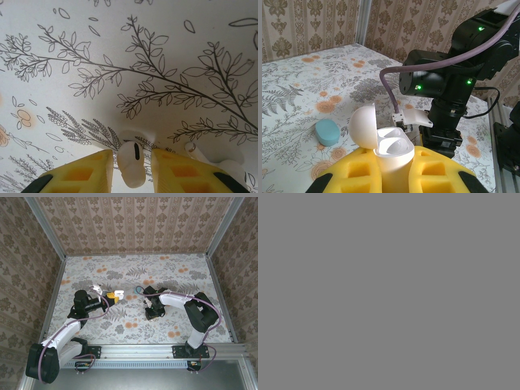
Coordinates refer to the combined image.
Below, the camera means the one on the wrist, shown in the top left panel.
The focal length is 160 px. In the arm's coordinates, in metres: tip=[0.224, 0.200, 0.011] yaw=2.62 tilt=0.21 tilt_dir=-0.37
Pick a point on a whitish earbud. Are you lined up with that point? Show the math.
Whitish earbud: pixel (132, 165)
Going straight down, the gripper lands at: (132, 156)
Error right in the picture ~ 0.002 m
Error up in the picture ~ 0.001 m
Picture right, in the arm's axes = (cos(yaw), sin(yaw)) = (cos(2.62), sin(2.62)) = (-0.867, 0.498)
Picture up, in the arm's axes = (-sin(yaw), cos(yaw)) = (-0.498, -0.867)
Move = error right * picture right + error up * picture up = 0.002 * (-0.867, 0.498) + 0.001 * (-0.498, -0.867) = (-0.002, 0.000) m
New position = tip + move = (0.224, 0.200) + (-0.002, 0.000) = (0.222, 0.200) m
Length of the move = sqrt((-0.002)**2 + 0.000**2) = 0.002 m
Lined up (within 0.02 m)? 0.002 < 0.02, so yes
